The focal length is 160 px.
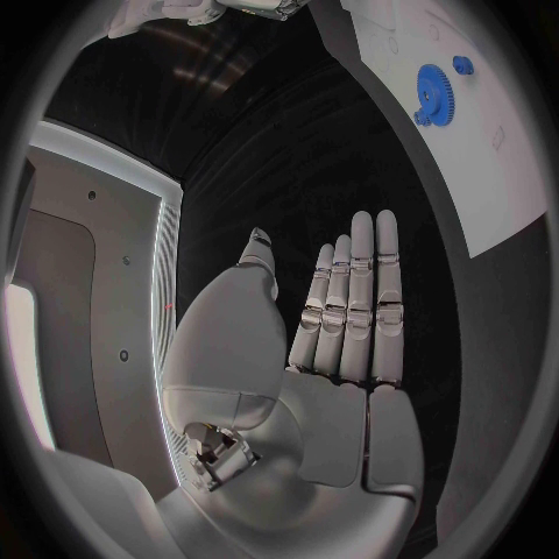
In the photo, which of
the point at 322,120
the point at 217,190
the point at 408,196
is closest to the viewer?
the point at 408,196

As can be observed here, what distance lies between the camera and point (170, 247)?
51.12 inches

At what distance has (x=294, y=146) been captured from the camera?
70.3 cm

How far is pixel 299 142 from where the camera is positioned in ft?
2.251

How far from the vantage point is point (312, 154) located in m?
0.641

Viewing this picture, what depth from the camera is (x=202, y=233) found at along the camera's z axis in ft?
3.522

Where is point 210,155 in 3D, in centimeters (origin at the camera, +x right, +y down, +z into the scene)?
(-65.1, -91.9, 119.7)

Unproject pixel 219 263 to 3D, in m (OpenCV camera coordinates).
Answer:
(-0.372, -0.080, 0.911)

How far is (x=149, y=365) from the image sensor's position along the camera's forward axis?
97.6cm

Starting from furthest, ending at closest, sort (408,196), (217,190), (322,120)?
1. (217,190)
2. (322,120)
3. (408,196)

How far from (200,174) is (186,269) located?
73.1cm

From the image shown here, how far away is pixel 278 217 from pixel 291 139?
37.5cm

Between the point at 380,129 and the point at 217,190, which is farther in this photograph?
the point at 217,190

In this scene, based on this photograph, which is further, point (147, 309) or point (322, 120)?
point (147, 309)

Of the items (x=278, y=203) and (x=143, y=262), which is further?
(x=143, y=262)

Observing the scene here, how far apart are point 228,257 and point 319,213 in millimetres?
537

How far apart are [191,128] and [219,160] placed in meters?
0.426

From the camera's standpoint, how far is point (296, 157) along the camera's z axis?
0.688 metres

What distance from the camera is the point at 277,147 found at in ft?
2.497

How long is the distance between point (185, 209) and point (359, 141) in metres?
1.506

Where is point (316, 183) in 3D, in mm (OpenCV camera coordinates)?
(150, -333, 621)

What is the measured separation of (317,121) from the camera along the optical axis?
2.105ft

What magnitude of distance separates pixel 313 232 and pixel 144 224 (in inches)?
60.23
